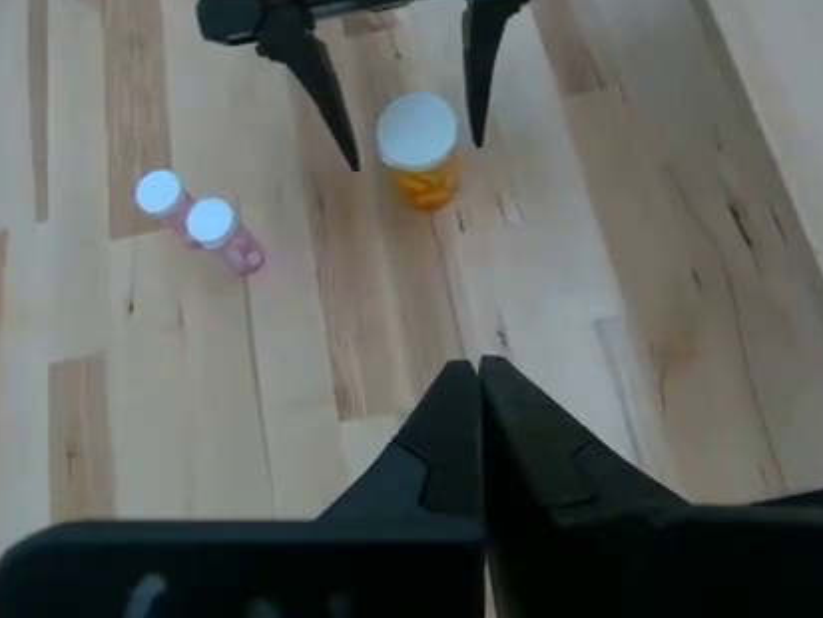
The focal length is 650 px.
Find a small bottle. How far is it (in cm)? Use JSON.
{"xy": [214, 228], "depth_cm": 35.2}
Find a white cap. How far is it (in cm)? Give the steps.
Position in the image: (419, 118)
Edge pixels: (377, 131), (455, 131)
Apparent span = 455 - 377 = 78 px
Real span ≈ 4.2 cm
Depth = focal length × real span / apparent span = 650 × 4.2 / 78 = 35.0 cm
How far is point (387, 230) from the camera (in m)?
0.407
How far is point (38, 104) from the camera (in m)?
0.469
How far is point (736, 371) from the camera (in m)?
0.355
